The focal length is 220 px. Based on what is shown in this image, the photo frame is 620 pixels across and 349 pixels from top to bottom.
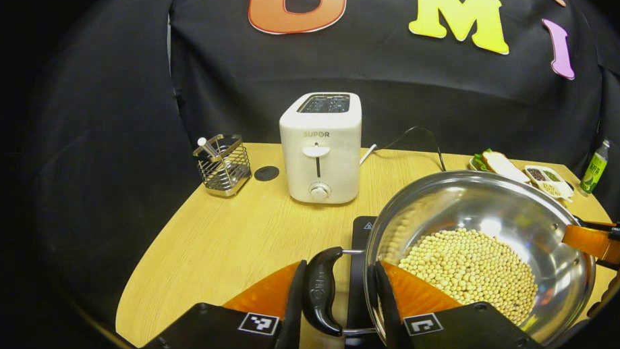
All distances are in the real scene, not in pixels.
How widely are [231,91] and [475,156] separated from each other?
0.685 m

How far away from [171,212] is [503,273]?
0.813 meters

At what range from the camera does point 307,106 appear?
339mm

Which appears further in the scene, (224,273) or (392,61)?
(392,61)

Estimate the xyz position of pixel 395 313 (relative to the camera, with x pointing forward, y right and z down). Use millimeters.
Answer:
(71, 34, 71)

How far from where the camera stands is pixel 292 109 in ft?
1.086

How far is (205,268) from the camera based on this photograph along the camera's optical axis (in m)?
0.247

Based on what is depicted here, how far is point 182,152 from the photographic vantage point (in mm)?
616

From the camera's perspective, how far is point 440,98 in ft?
1.545

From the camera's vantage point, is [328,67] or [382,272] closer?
[382,272]

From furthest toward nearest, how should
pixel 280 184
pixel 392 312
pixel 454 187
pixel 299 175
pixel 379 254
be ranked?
pixel 280 184 > pixel 299 175 > pixel 454 187 > pixel 379 254 > pixel 392 312

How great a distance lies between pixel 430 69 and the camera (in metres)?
0.436

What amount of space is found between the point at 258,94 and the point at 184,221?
0.411 m

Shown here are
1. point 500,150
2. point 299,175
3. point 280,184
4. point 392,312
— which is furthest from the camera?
point 500,150

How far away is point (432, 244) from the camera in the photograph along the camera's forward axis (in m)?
0.194

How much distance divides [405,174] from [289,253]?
298 mm

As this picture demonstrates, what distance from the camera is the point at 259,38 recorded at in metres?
0.459

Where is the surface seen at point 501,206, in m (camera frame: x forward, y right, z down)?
(0.186, 0.234, 0.048)

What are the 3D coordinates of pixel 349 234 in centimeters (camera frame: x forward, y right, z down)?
(29.2, 5.3, 9.7)

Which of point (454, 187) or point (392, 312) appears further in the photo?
point (454, 187)

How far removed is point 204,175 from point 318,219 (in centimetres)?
22.5

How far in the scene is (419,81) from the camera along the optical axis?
0.460 metres

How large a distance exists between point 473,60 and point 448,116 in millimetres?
215
